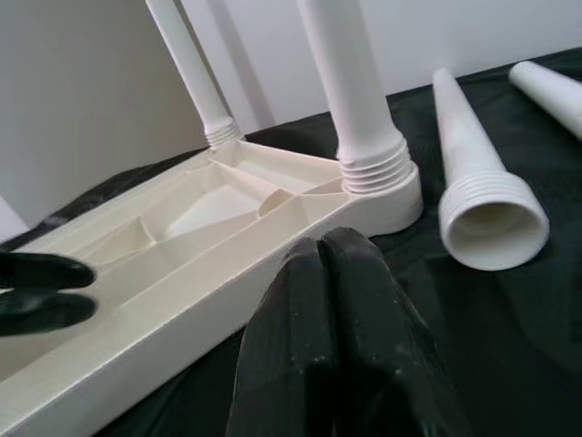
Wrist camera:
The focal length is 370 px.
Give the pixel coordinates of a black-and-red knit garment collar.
not in frame
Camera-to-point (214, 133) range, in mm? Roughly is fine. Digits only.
500
